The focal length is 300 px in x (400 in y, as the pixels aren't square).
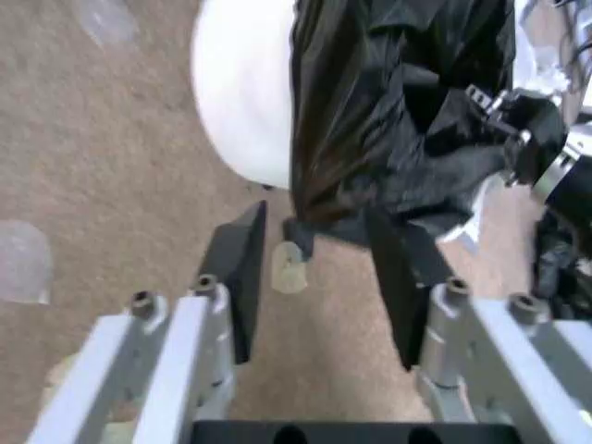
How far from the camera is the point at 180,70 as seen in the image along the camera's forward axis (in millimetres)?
456

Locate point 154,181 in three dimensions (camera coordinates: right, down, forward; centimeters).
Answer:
(-19.6, -4.6, 41.9)

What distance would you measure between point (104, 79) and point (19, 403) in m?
0.306

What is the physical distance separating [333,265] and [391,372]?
197 millimetres

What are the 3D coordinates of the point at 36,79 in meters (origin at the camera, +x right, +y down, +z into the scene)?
(-0.318, -0.136, 0.365)

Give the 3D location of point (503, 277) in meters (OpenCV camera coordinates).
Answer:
(0.559, 0.103, 0.794)

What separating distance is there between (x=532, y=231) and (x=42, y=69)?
118.2cm

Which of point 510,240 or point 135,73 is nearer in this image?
point 135,73

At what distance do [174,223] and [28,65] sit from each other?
0.221 meters

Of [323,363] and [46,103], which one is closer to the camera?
[46,103]

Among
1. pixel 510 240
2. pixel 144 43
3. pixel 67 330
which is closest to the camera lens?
pixel 67 330

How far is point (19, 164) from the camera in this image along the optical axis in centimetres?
34.7

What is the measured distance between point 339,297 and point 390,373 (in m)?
0.159

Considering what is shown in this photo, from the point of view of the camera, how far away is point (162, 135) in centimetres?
43.1

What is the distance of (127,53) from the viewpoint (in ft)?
1.376

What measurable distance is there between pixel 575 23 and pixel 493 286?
1.129 m

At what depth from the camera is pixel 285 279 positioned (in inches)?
19.64

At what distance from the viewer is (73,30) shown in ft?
1.279

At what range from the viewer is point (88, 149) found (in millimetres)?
382

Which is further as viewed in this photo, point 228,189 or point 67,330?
point 228,189

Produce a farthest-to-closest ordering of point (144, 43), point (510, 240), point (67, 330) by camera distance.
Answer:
point (510, 240) > point (144, 43) > point (67, 330)

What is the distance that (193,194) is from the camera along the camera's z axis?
0.443 m

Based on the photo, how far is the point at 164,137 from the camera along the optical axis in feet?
1.417
